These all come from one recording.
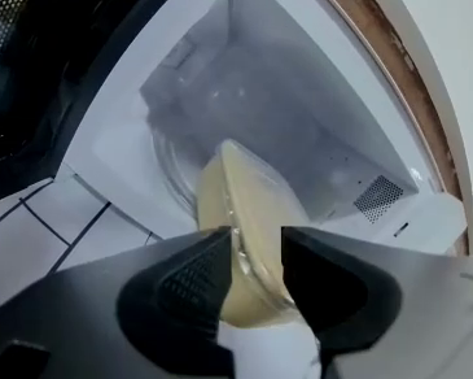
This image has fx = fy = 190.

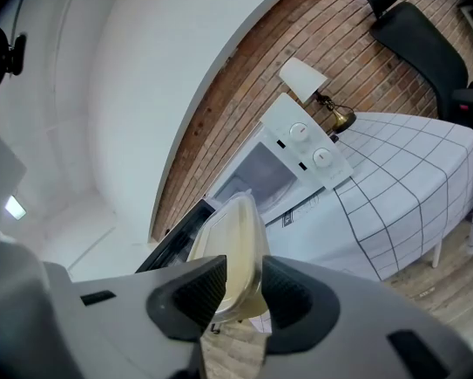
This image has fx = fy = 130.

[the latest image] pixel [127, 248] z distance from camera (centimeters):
201.5
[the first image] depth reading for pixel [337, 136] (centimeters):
33.0
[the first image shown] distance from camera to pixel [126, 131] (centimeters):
16.6
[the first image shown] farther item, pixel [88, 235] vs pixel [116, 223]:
pixel [116, 223]
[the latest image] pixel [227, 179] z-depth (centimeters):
41.8
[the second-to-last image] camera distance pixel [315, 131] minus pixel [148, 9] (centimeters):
32.4
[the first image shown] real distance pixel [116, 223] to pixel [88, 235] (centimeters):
3.0
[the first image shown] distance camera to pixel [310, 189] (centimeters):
34.0
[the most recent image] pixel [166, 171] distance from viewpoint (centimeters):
104.3
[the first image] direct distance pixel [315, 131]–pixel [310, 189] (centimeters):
14.3
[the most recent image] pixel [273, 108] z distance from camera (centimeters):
24.4
